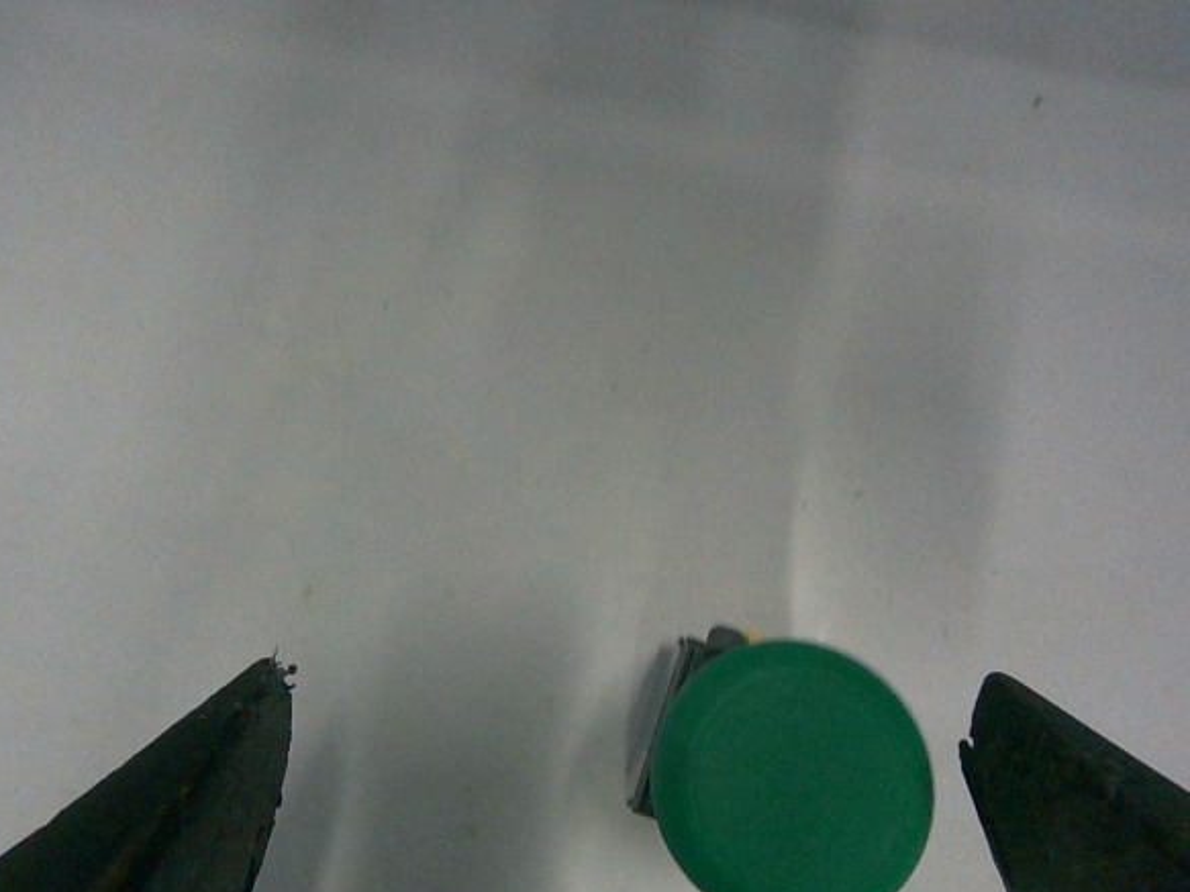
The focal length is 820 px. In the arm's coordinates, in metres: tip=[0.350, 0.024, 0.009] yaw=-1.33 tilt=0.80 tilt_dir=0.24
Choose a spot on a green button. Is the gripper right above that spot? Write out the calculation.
Green button: at (792, 784)
Spot straight below the gripper: (593, 711)
Offset right in the picture: about 0.023 m
Offset up in the picture: about -0.012 m
Picture right, in the arm's axes = (cos(yaw), sin(yaw)) = (cos(-1.33), sin(-1.33)) = (0.238, -0.971)
Picture up, in the arm's axes = (-sin(yaw), cos(yaw)) = (0.971, 0.238)
Move = offset right * picture right + offset up * picture up = 0.023 * (0.238, -0.971) + (-0.012) * (0.971, 0.238) = (-0.006, -0.025) m
Goal = tip + move = (0.350, 0.024) + (-0.006, -0.025) = (0.344, -0.001) m
Length of the move = sqrt((-0.006)^2 + (-0.025)^2) = 0.026 m
Lined up (within 0.02 m)? 0.026 >= 0.02, so no
